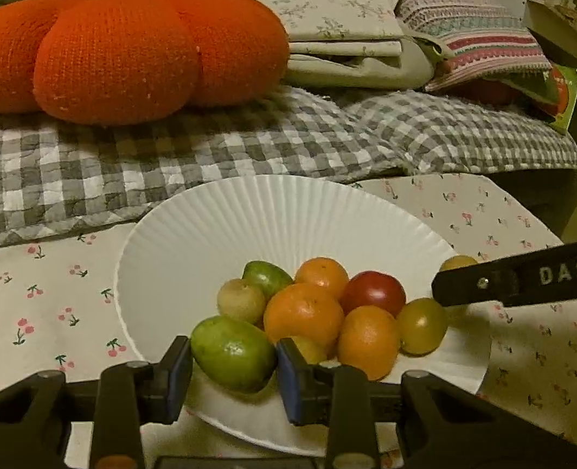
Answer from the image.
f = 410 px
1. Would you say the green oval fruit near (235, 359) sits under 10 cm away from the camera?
No
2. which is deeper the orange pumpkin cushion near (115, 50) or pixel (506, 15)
Pixel (506, 15)
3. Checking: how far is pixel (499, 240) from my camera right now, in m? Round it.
0.36 m
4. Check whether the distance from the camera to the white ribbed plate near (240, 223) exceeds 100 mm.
Yes
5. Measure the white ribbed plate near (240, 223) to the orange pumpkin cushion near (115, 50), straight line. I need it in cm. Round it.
15 cm
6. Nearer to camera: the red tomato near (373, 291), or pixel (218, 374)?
Pixel (218, 374)
